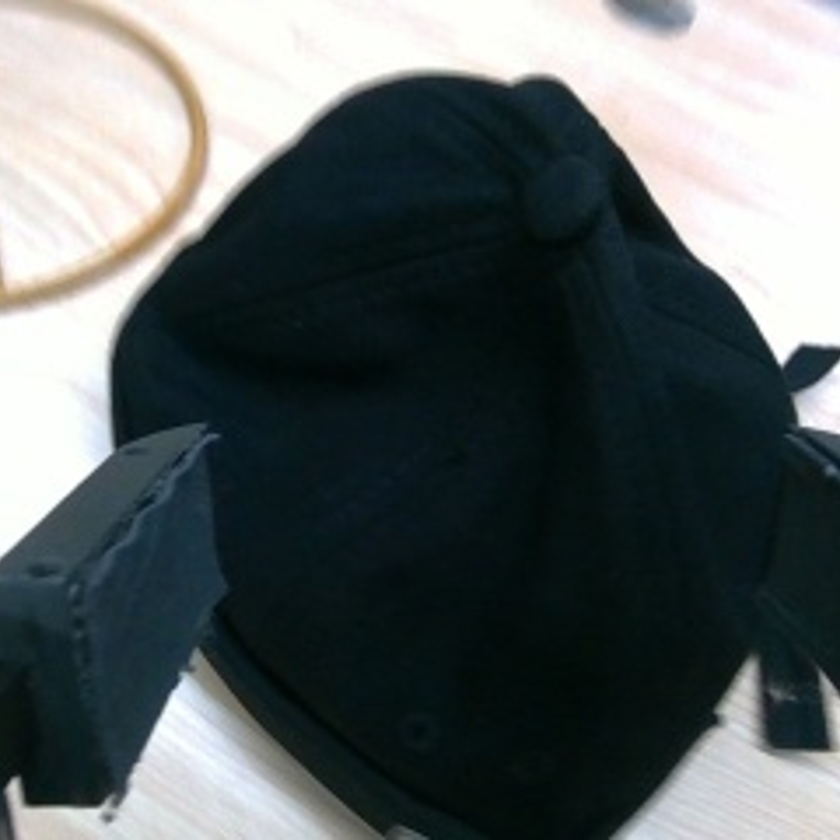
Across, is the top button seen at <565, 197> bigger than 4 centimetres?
no
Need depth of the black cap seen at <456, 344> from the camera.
16.0 centimetres
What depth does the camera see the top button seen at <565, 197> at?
14.2 centimetres
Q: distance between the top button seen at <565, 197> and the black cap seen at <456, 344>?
3.7 centimetres
